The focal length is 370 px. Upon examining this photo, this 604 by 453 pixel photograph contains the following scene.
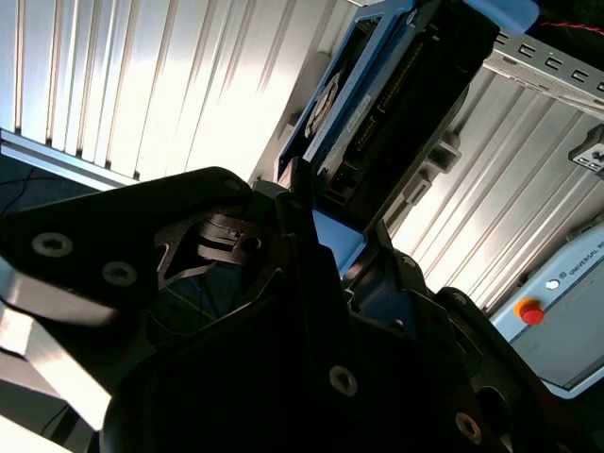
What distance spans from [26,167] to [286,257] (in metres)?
1.727

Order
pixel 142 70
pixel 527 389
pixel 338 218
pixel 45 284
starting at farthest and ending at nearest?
pixel 142 70
pixel 338 218
pixel 527 389
pixel 45 284

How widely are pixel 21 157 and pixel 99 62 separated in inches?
7.30

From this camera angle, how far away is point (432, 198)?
50.1 centimetres

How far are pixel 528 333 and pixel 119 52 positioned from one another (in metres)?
0.679

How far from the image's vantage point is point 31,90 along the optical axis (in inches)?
18.02

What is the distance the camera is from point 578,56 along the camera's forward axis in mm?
265

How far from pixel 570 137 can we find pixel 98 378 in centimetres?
54.9

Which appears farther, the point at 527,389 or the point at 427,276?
the point at 427,276

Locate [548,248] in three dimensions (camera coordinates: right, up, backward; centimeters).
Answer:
(35.5, -3.5, -52.9)

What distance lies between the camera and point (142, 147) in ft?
1.601

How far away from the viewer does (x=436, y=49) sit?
120 mm

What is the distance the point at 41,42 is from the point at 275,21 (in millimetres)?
276

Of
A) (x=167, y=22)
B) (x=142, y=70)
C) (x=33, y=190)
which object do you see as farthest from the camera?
(x=33, y=190)

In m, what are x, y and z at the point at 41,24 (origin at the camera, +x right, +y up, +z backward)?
(-0.294, 0.228, -0.421)

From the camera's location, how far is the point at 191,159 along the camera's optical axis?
49.3 centimetres

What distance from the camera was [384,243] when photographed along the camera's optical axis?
13.4 cm

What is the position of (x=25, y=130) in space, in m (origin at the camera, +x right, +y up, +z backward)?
(-0.360, 0.123, -0.484)

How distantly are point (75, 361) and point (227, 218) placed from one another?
0.170 feet

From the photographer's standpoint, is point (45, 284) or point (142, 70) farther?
point (142, 70)

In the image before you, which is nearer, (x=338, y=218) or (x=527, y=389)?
(x=527, y=389)

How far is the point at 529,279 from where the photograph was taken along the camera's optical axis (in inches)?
20.86

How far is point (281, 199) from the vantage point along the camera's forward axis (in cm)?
11.5
